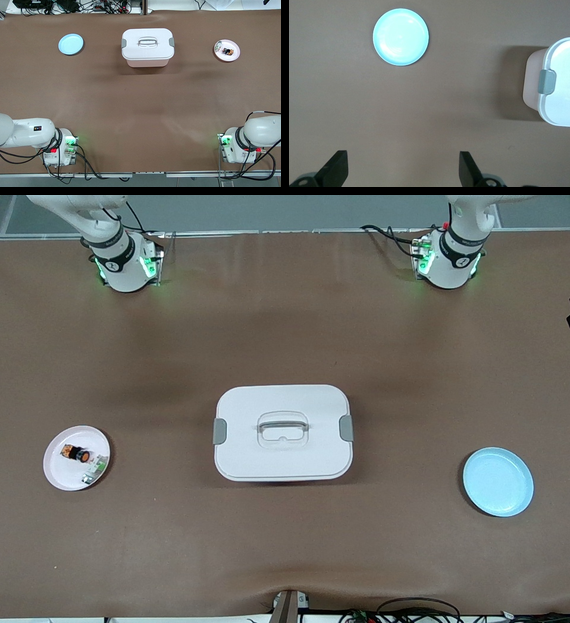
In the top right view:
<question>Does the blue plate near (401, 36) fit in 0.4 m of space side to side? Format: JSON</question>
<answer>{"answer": true}</answer>
